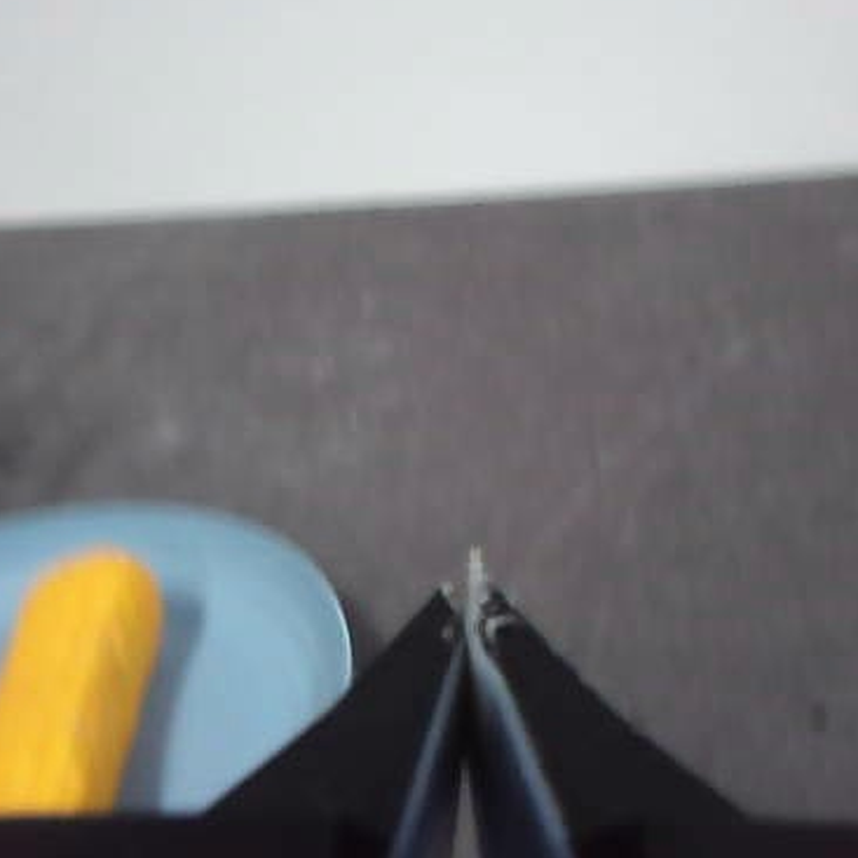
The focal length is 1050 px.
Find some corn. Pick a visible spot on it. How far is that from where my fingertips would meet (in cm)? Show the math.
Where the fingertips would meet: at (467, 612), depth: about 13.4 cm
Corn: at (83, 648), depth: about 30.2 cm
Forward = object depth - fingertip depth = 30.2 - 13.4 = 16.8 cm
Right of the fingertips: about -11.0 cm
Down from the fingertips: about 4.2 cm
Distance = sqrt(forward^2 + right^2 + down^2) = sqrt(16.8^2 + (-11.0)^2 + 4.2^2) = 20.5 cm
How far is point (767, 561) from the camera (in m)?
0.38
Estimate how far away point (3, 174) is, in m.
0.78
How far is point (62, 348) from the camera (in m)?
0.59
